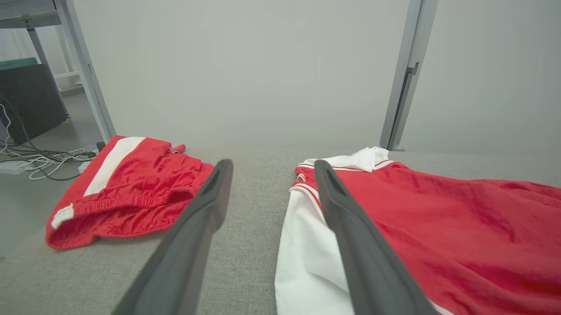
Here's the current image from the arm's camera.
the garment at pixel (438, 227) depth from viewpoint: 23 centimeters
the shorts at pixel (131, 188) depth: 27 centimeters
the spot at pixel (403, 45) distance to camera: 57 centimeters
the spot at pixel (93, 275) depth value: 20 centimeters
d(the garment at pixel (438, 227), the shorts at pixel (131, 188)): 37 centimeters
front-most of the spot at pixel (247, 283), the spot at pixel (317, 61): The spot at pixel (247, 283)
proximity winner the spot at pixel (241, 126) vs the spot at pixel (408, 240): The spot at pixel (408, 240)
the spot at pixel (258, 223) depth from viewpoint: 25 centimeters
